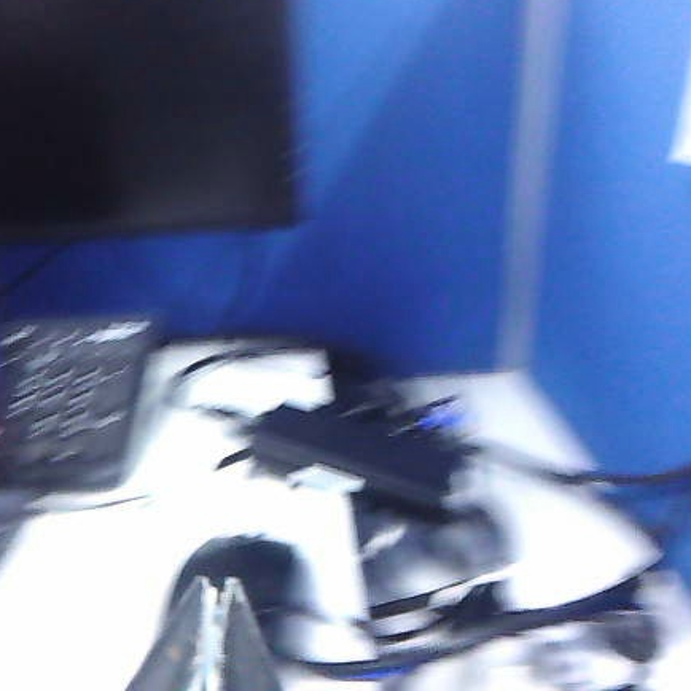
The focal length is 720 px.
**Question:** Distance the end effector must still advance to draw even with the larger dark monitor @ <123, 66>? Roughly is fine. Tell me briefly.
**Answer:** Looks like 0.40 m.

**Question:** I need to know whether the separate black keyboard @ <74, 371> is less than 0.79 m from the hand's fingertips.
**Answer:** yes

**Question:** so is the larger dark monitor @ <123, 66> left of the tool tip or what
**Answer:** yes

